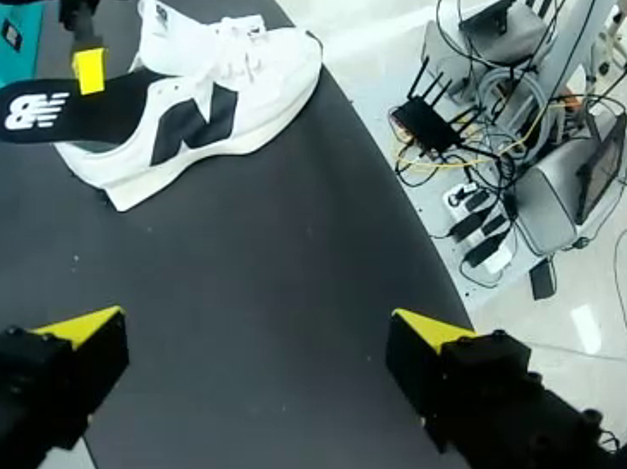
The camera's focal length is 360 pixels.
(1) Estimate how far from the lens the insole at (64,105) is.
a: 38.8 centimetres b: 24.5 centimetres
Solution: b: 24.5 centimetres
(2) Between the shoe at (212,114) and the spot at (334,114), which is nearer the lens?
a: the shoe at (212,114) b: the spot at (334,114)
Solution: a: the shoe at (212,114)
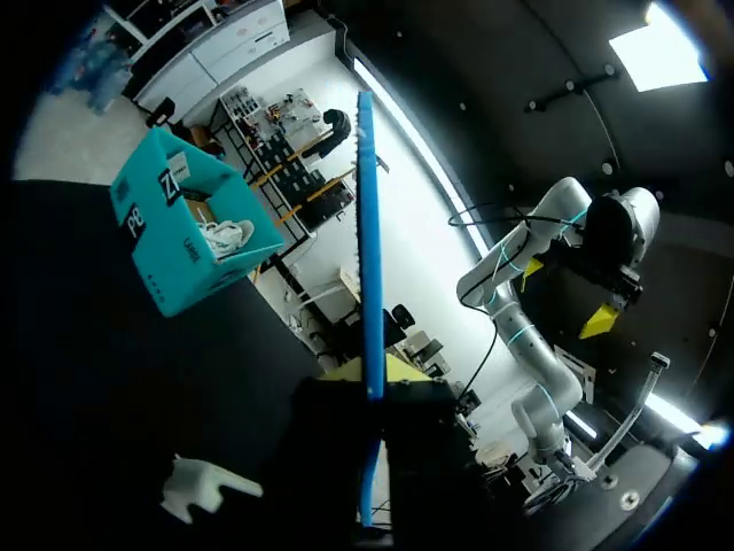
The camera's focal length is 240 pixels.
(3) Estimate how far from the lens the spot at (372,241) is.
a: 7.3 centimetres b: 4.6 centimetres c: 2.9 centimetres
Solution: a: 7.3 centimetres
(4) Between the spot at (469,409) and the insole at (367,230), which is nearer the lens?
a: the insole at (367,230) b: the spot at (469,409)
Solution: a: the insole at (367,230)
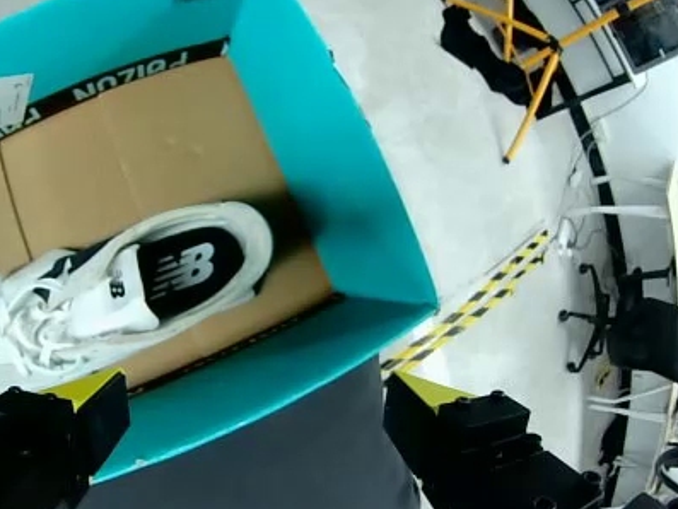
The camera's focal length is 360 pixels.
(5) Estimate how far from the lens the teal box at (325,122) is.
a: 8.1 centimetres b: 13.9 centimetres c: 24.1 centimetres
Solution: c: 24.1 centimetres
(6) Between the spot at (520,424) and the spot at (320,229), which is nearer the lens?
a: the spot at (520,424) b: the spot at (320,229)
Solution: a: the spot at (520,424)
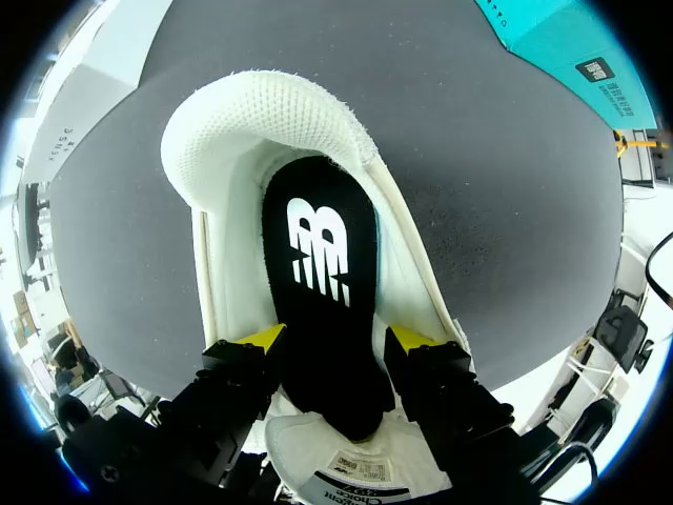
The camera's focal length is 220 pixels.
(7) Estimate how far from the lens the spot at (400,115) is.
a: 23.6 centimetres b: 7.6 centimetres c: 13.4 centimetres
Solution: c: 13.4 centimetres
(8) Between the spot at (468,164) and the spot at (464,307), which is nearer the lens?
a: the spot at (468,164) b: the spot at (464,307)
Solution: a: the spot at (468,164)
